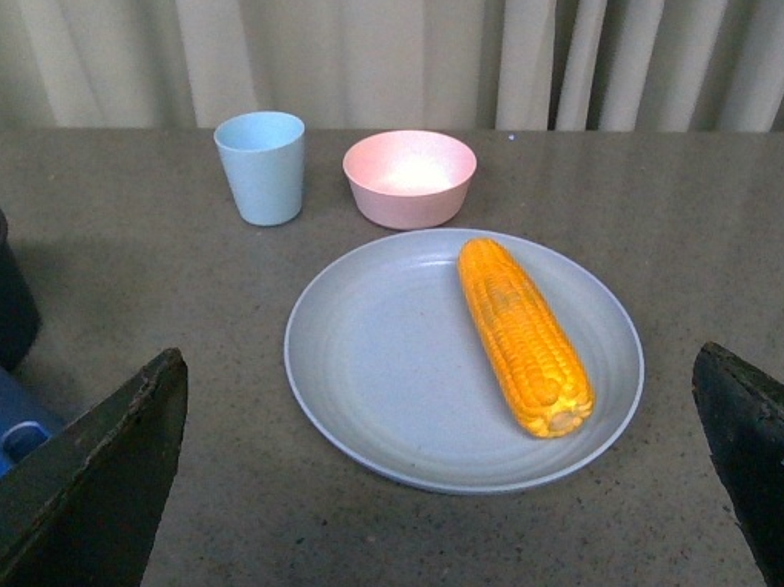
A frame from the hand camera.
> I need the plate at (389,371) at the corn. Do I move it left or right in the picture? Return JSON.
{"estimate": "right"}
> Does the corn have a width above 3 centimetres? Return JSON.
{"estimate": true}
